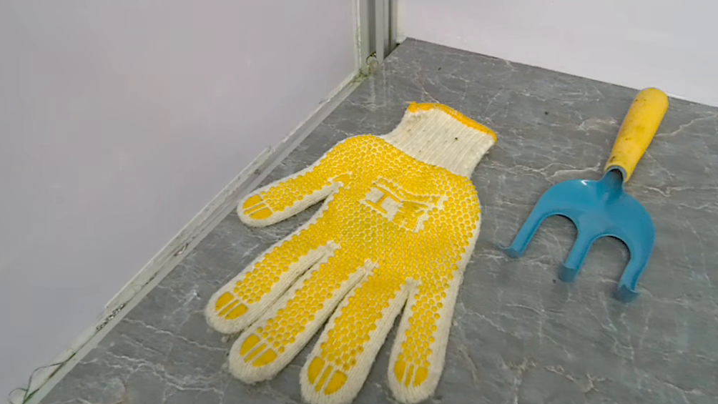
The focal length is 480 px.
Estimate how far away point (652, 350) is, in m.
0.249
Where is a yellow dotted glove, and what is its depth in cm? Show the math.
Position in the image: (373, 257)
Opposite edges: (242, 220), (460, 278)
Apparent span = sqrt((460 - 242)**2 + (278 - 220)**2) = 226 px
True span ~ 14.4 cm
Depth = focal length * true span / apparent span = 480 * 14.4 / 226 = 30.6 cm
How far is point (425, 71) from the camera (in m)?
0.461
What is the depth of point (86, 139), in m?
0.275
